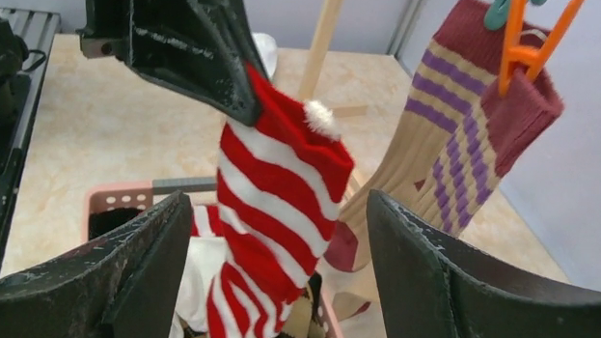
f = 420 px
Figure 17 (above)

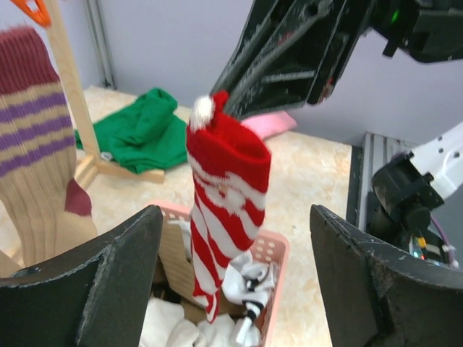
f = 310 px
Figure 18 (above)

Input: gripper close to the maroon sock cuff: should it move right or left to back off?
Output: right
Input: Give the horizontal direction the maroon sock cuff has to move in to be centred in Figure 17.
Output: left
